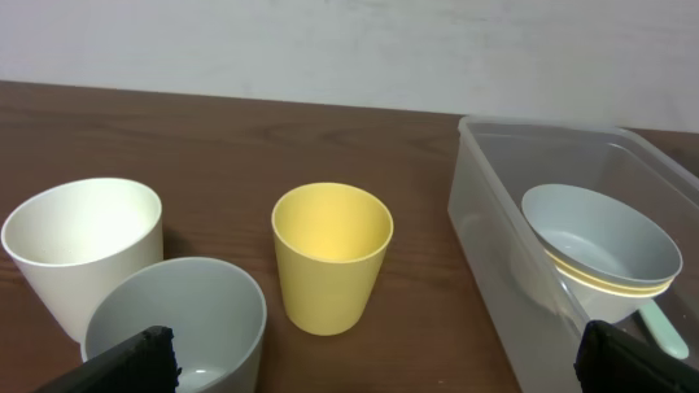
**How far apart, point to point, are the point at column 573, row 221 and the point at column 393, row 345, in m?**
around 0.203 m

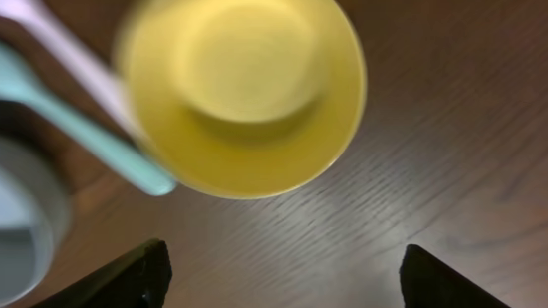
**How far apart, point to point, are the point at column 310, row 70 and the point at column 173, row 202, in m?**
around 0.136 m

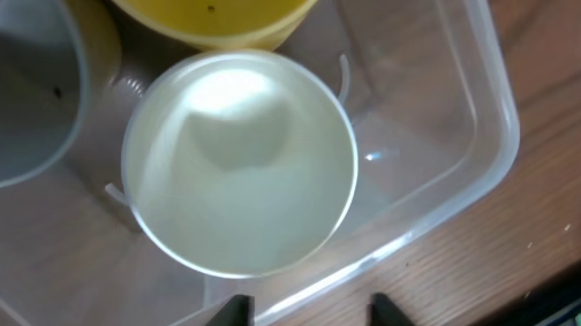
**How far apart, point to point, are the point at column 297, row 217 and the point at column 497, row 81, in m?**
around 0.160 m

